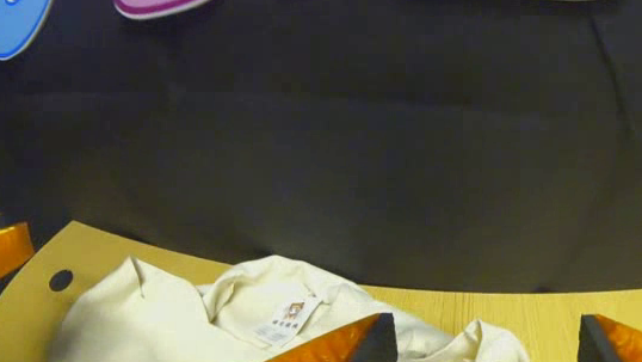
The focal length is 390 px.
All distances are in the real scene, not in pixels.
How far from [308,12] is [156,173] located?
0.26 meters

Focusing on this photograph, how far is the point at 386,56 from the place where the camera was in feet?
0.74

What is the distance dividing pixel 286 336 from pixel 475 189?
0.24 m

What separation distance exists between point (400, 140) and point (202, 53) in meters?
0.17

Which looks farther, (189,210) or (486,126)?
(189,210)

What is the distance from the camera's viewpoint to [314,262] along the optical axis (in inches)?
15.66

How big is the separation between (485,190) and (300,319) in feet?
0.74

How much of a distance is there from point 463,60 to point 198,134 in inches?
8.98

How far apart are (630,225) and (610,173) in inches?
2.92

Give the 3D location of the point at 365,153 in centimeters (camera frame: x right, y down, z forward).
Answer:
(3.3, -2.3, 28.0)

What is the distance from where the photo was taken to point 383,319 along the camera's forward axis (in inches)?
5.76

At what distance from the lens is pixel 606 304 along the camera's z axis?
292mm

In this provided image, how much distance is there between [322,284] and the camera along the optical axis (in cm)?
38.2

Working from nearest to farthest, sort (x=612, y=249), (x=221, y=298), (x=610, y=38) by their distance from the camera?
(x=610, y=38), (x=612, y=249), (x=221, y=298)

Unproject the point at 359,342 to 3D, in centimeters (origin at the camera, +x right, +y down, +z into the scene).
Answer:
(0.9, 6.5, 12.7)

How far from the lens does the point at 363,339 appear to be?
12.9 cm

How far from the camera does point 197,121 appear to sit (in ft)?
1.03

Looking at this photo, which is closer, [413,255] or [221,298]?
[413,255]

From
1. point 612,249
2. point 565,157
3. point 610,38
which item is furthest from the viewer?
point 612,249

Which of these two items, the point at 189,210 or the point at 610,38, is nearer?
the point at 610,38

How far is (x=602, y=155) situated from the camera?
214mm

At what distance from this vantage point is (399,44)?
21.6 cm

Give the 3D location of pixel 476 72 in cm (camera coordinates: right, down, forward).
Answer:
(9.1, -7.6, 21.0)
